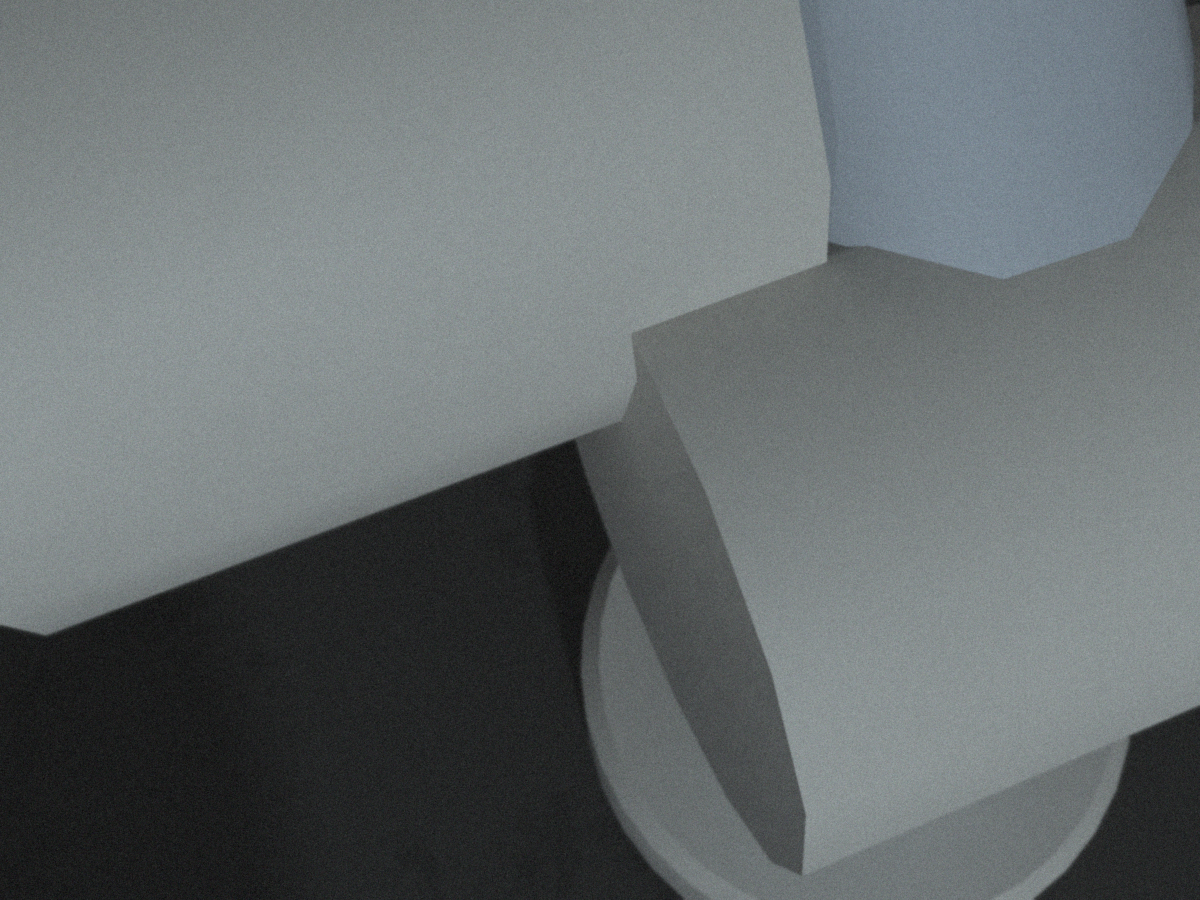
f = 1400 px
Relative to the camera, is point [1014, 832] farther off than point [214, 101]? (Y/N)
Y
Which is farther away in this picture, point [827, 875] or point [141, 110]?
point [827, 875]
Report the depth value at point [806, 213].
5.9 inches
depth of point [232, 142]
5.1 inches
the depth at point [666, 846]?
11.5 inches
For the log: distance between point [214, 101] and point [1014, 832]?
9.0 inches
